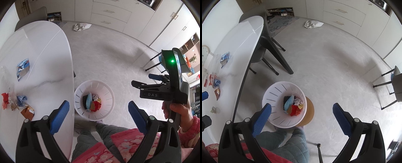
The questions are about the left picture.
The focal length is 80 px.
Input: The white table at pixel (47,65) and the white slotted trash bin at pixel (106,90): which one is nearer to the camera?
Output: The white table
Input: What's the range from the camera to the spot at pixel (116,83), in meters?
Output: 1.069 meters
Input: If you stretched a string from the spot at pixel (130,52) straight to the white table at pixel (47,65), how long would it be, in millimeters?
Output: 1443 millimeters
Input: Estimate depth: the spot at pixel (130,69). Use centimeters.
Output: 119.0 centimeters
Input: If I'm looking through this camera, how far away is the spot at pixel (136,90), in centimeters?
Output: 108.7 centimeters
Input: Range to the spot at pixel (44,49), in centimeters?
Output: 25.3 centimeters
